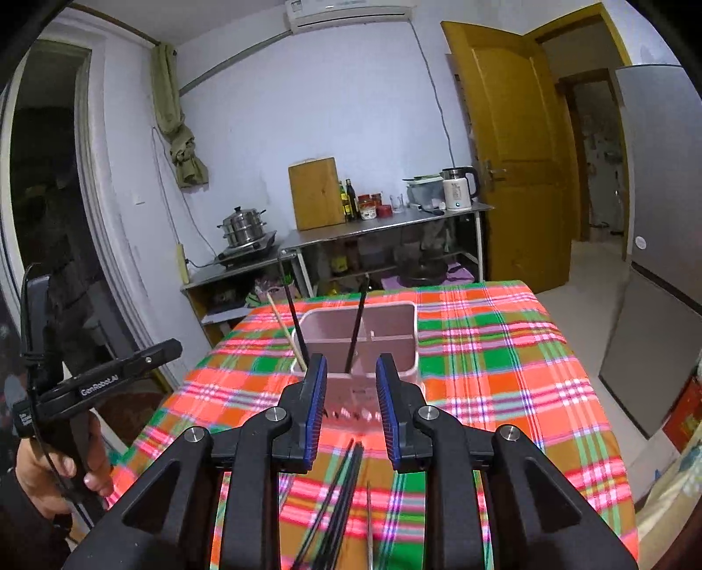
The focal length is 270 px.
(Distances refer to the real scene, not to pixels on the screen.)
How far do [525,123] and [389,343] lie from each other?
1.81 meters

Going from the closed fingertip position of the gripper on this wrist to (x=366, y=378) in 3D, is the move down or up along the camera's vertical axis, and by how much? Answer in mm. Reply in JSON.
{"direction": "down", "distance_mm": 52}

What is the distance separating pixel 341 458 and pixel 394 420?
27.5cm

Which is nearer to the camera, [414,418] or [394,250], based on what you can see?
[414,418]

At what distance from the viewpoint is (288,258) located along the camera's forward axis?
1373 mm

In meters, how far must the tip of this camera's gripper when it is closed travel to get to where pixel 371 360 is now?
0.20

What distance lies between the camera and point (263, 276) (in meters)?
1.51

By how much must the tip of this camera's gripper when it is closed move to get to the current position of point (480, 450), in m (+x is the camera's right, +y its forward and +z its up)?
(0.038, -0.066, -0.010)

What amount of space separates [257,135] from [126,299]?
51.25 inches

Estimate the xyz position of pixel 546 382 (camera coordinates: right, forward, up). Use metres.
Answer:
(0.281, 0.292, -0.125)

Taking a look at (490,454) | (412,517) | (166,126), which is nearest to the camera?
(490,454)

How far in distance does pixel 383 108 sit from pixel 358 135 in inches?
10.36

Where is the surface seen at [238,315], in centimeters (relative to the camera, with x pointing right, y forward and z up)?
(-65.2, 150.7, -12.4)

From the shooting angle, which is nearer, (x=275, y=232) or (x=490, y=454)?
(x=490, y=454)

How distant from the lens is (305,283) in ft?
4.76

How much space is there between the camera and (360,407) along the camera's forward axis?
12.02 inches

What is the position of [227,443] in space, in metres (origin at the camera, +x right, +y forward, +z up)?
(-0.037, 0.067, -0.046)

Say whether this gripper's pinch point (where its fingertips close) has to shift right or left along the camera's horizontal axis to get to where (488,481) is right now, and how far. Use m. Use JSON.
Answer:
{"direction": "right", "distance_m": 0.041}

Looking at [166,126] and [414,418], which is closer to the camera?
[414,418]

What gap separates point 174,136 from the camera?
1318 mm

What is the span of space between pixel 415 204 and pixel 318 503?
5.558ft

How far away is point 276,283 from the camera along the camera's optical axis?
4.785 feet

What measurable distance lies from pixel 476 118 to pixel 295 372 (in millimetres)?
1641

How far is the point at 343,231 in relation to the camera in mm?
1448

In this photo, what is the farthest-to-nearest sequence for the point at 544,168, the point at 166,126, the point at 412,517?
the point at 544,168 → the point at 166,126 → the point at 412,517

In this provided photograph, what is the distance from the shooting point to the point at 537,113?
1145 mm

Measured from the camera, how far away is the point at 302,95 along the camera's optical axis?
1416 millimetres
